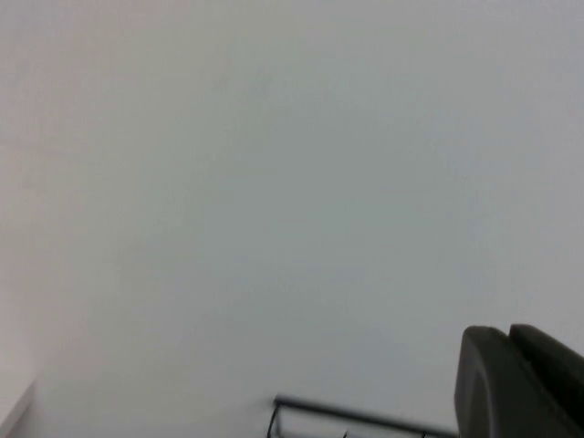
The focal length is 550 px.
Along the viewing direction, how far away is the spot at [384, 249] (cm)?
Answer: 66.1 centimeters
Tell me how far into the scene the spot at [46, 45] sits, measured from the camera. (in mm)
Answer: 573 millimeters
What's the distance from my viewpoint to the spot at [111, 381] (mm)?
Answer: 712 millimeters
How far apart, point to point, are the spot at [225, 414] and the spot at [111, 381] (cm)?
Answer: 15.4 centimeters
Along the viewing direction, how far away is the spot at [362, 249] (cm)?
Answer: 66.1 centimeters
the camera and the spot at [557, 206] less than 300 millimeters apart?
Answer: nope
